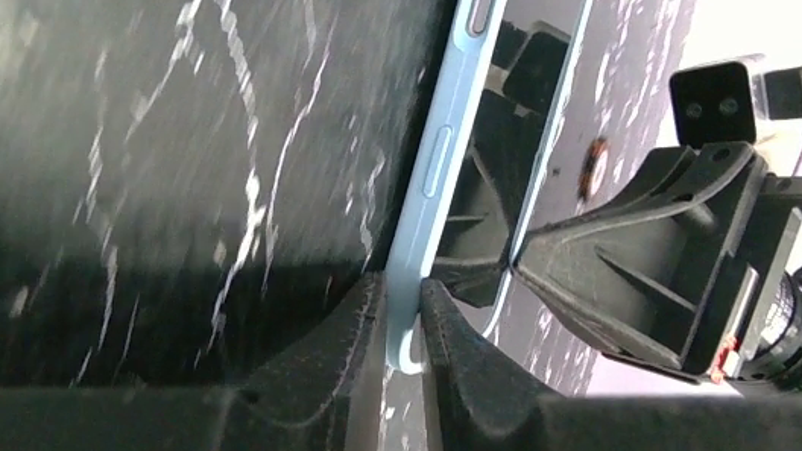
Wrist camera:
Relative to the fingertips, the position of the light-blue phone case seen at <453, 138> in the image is higher.
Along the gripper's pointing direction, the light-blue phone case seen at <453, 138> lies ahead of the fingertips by 1.0 inches.
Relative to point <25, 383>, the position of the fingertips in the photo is higher.
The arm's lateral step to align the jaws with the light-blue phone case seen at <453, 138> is 0.5 inches to the right.
